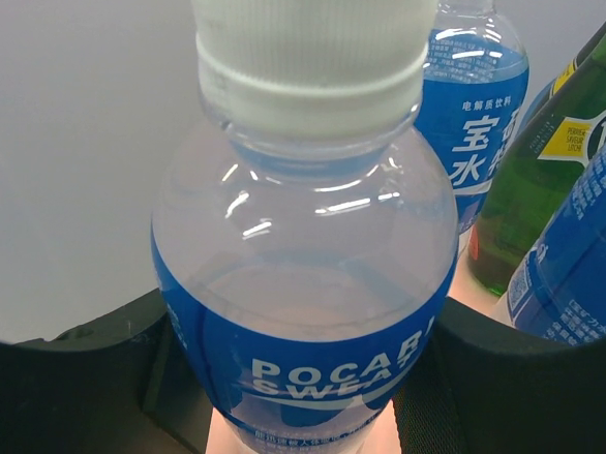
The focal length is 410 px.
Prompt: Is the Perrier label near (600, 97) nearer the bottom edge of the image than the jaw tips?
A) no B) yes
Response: A)

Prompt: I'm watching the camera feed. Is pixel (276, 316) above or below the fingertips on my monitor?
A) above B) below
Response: B)

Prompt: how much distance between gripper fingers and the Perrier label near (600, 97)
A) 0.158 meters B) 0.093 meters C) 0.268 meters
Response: A)

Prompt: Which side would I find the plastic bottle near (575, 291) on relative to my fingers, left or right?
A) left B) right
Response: B)

